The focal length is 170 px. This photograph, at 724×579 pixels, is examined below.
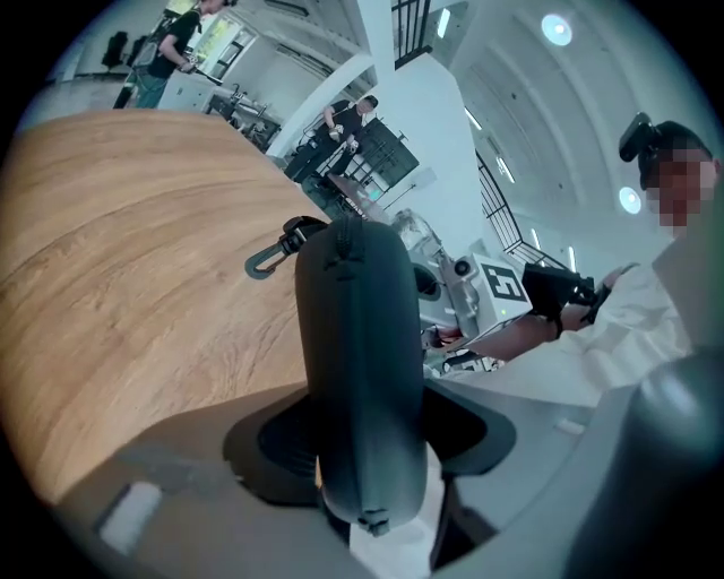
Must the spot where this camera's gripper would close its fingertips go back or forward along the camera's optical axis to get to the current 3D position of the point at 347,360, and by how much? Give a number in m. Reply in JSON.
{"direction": "back", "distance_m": 0.041}

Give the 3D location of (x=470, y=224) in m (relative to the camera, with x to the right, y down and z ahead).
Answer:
(1.773, -1.190, 2.600)

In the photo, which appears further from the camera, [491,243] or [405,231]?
[491,243]

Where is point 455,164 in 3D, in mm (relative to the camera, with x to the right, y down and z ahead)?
(1434, -2107, 2236)

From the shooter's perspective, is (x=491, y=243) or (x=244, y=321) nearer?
(x=244, y=321)

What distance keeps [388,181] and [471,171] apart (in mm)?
1416

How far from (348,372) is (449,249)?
3.284 m

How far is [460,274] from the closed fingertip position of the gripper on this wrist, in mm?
130

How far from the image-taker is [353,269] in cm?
6.7

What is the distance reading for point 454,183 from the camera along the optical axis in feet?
7.764

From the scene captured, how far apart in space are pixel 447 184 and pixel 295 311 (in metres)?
3.132

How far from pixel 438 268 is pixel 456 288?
34 mm

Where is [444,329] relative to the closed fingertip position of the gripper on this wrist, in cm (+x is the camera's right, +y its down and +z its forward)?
(6.7, -1.7, 4.9)

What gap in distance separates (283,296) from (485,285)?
0.917ft

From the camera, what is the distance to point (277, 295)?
0.257m

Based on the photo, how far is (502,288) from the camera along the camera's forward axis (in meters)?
0.150

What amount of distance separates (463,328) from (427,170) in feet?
10.209

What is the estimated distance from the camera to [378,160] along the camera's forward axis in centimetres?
233.3

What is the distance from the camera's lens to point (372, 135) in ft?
6.991

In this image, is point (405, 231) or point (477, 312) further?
point (405, 231)

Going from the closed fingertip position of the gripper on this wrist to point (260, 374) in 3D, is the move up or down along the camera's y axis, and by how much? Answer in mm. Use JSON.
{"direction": "down", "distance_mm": 45}

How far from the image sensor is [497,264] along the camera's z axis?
168 mm

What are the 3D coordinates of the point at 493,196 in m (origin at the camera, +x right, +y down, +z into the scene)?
(2.219, -1.708, 2.377)

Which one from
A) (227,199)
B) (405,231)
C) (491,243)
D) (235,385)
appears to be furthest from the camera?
(491,243)

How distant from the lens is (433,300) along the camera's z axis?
0.518ft

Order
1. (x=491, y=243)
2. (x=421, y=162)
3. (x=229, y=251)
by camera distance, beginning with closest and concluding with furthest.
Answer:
1. (x=229, y=251)
2. (x=421, y=162)
3. (x=491, y=243)

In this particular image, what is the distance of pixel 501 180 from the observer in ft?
7.290
